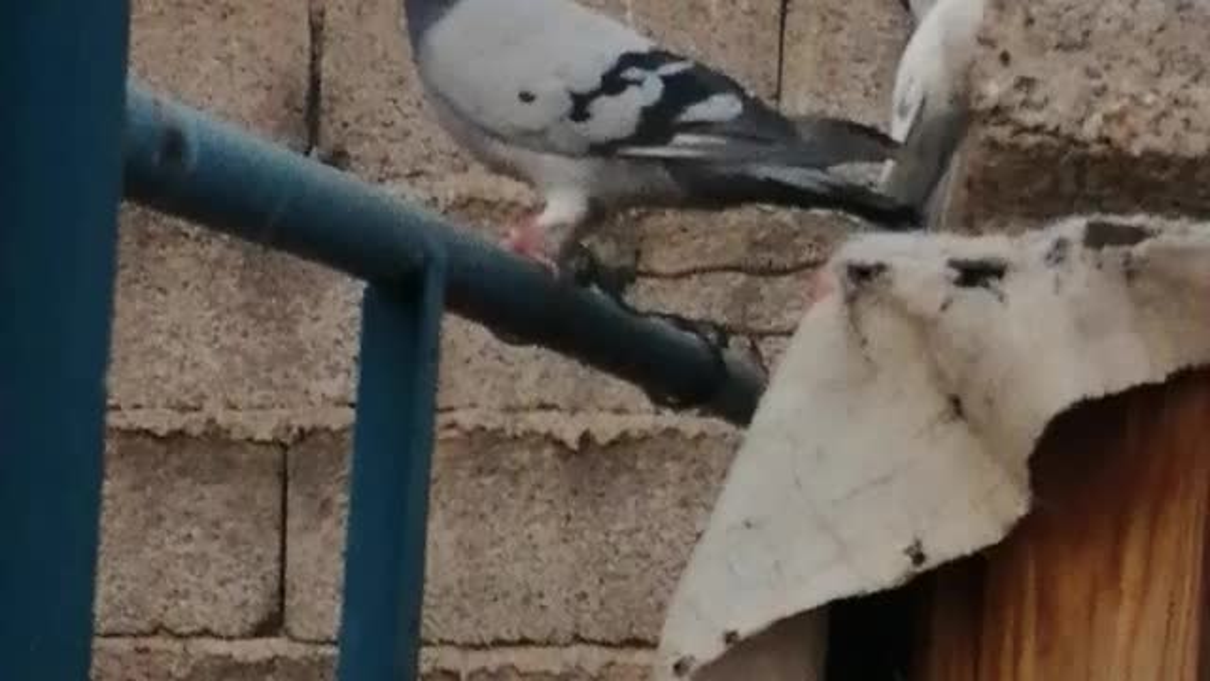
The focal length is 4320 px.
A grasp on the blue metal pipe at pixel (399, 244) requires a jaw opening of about 4.7 centimeters.
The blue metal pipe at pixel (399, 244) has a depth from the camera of 280.6 centimeters.
